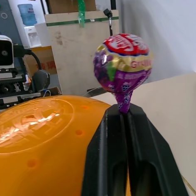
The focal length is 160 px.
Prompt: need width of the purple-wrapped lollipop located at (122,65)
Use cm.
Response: 2.9

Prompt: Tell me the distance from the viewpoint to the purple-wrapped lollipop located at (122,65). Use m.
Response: 0.074

